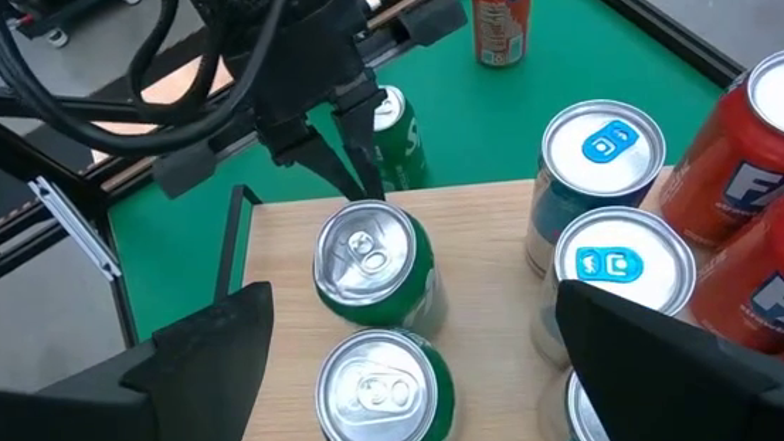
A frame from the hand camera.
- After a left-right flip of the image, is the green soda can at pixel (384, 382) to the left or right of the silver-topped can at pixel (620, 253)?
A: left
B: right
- B
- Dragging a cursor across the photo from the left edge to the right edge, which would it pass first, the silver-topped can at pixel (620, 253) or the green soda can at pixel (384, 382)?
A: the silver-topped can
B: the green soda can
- B
